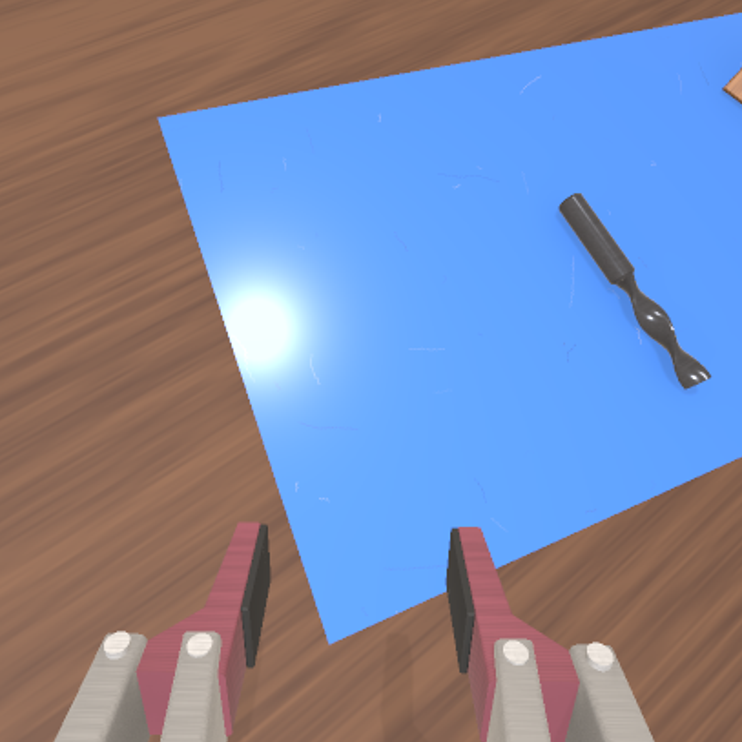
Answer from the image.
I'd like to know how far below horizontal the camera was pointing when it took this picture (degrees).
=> 71
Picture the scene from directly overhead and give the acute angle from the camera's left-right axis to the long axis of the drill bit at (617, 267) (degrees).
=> 60
